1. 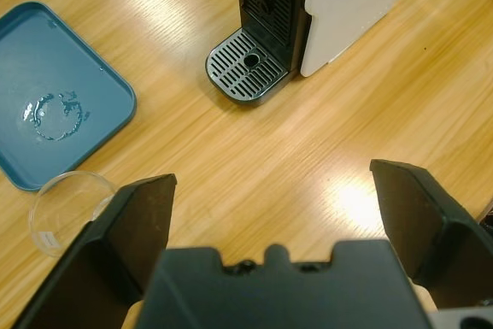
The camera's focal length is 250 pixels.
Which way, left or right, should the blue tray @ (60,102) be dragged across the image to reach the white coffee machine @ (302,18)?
right
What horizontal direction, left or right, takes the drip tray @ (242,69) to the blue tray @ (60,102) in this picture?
left
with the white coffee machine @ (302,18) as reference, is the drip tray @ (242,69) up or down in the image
down
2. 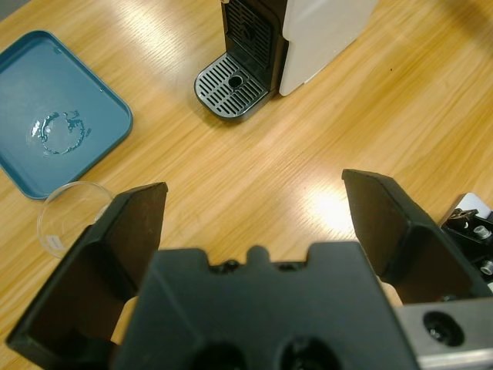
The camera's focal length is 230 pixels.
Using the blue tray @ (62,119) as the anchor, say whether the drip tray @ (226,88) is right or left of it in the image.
right
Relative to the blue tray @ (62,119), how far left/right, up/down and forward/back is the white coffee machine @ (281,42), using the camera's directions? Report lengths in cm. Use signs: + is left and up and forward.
(-28.8, +5.0, -7.6)
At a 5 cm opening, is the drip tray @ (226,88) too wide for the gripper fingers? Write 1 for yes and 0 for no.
1
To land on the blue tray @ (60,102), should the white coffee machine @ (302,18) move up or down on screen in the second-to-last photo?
down
